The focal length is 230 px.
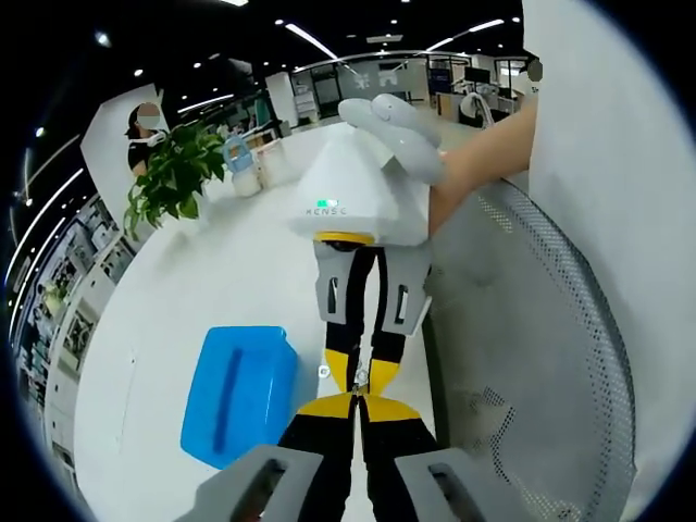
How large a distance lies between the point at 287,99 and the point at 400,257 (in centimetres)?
609.6

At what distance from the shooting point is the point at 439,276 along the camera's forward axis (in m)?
0.30

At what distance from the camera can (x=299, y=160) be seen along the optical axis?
799 millimetres

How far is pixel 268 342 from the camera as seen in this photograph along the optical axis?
9.80 inches

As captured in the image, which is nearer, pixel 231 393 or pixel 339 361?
pixel 339 361

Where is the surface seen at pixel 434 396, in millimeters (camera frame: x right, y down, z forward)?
(83, 130, 229)

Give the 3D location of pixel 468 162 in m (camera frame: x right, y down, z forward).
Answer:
(0.089, -0.100, 0.158)

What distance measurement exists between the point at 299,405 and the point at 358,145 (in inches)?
9.81

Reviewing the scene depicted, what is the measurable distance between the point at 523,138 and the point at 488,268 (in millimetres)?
142

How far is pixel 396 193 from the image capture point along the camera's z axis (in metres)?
0.09

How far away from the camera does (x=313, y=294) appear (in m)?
0.33

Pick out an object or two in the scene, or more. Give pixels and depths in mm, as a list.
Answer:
- container (240, 393): 235 mm

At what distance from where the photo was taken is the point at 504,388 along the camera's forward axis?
184mm

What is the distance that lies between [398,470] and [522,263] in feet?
0.68

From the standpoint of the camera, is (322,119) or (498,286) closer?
(498,286)

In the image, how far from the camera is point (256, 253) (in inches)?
16.68

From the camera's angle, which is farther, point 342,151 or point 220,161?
point 220,161

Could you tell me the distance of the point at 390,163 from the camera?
87mm
